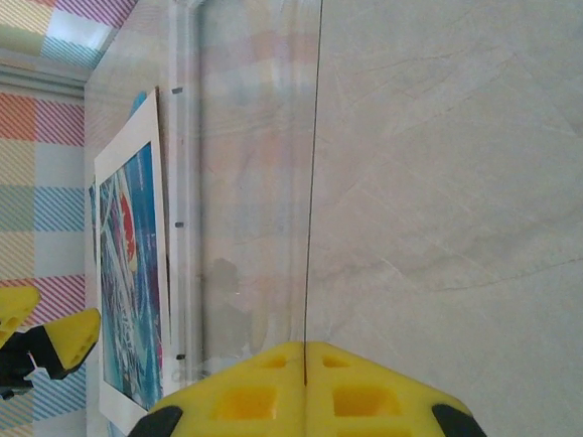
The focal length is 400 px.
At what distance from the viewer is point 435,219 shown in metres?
0.17

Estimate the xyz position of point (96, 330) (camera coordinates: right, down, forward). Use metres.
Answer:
(-0.211, 0.121, 0.428)

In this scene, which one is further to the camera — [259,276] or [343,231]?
[259,276]

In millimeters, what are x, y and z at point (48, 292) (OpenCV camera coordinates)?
(-466, 142, 760)

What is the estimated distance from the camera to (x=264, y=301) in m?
0.28

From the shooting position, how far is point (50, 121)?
0.79 metres

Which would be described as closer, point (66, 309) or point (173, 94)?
point (173, 94)

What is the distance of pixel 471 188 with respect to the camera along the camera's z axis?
16.1 cm

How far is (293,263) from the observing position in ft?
0.83

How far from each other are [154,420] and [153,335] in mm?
414

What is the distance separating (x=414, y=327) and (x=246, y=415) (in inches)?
5.03

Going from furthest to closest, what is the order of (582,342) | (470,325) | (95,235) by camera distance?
1. (95,235)
2. (470,325)
3. (582,342)

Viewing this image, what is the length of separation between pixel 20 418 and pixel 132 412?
38.0 cm

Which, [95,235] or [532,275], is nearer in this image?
[532,275]

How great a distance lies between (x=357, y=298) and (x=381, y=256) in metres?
0.03

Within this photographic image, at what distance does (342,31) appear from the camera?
0.22m

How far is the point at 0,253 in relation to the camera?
719 mm

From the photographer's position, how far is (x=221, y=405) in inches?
2.70

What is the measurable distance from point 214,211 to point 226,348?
11.2cm

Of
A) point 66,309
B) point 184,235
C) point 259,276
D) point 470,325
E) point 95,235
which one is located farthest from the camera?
point 66,309

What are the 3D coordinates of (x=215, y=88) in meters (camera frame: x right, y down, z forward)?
(-0.064, -0.111, 0.335)

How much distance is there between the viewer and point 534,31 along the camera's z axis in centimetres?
14.3
